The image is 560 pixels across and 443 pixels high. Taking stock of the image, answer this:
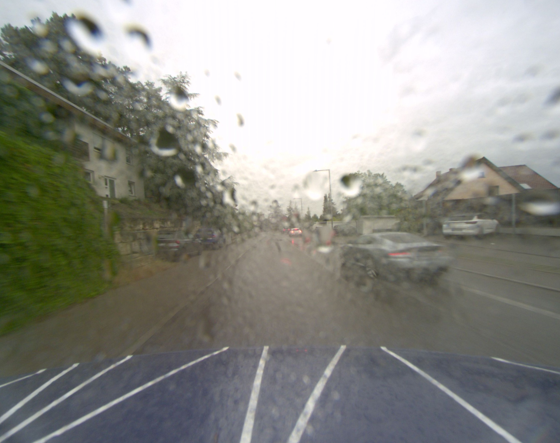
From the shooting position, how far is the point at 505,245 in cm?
1236

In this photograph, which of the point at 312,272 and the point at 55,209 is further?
the point at 312,272

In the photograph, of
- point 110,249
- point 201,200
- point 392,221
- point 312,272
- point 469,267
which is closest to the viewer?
point 469,267

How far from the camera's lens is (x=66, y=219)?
509cm

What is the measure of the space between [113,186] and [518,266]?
928 inches

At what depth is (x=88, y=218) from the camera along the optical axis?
6067mm

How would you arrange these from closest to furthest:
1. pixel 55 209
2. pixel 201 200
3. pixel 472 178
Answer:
pixel 55 209, pixel 201 200, pixel 472 178

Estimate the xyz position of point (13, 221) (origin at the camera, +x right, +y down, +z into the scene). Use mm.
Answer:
(-4924, -2, 3909)

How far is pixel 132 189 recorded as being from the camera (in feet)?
66.2

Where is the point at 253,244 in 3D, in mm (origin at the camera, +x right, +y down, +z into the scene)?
(-3063, 2473, 24445)

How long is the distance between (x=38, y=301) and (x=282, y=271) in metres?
6.61

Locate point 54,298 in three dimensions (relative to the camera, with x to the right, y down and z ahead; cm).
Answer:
(-447, 151, 416)

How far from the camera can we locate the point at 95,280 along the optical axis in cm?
534

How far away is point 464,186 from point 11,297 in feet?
126

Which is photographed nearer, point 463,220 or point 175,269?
point 175,269

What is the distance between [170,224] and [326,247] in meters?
11.3

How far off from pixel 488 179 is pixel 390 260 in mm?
33458

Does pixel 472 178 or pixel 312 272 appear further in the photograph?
pixel 472 178

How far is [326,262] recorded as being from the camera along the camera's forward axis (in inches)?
424

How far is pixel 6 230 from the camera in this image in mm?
3775

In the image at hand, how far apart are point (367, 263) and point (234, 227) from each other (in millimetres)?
26276

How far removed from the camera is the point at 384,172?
152ft

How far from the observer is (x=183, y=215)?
804 inches
